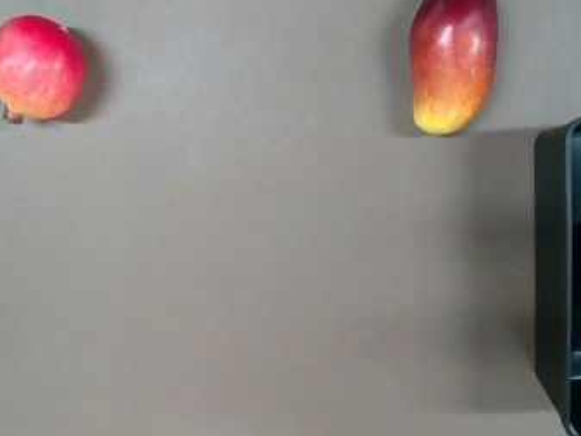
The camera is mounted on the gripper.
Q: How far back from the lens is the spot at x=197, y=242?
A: ~59.5 centimeters
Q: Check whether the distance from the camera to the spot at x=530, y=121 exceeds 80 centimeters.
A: No
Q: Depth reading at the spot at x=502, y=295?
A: ~58.8 centimeters
